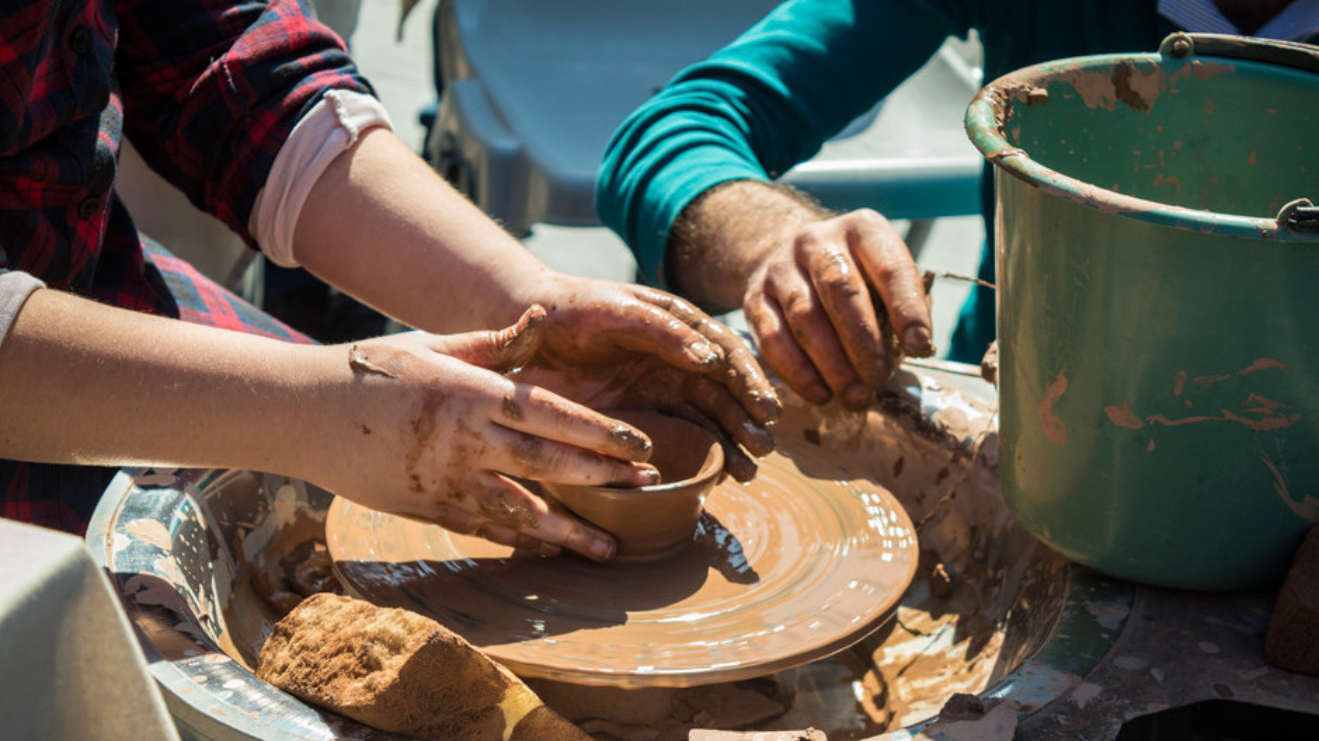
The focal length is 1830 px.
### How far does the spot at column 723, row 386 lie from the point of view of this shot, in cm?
Its depth is about 108.7 cm.

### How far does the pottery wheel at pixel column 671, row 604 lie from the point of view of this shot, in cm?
Its depth is about 98.1 cm.

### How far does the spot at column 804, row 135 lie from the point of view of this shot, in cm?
Its depth is about 146.5 cm.

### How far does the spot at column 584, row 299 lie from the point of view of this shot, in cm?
Its depth is about 107.3 cm.

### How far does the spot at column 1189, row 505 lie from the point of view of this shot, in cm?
Its depth is about 93.4 cm.

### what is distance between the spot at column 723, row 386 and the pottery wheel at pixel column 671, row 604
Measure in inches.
Roughly 6.3 in.

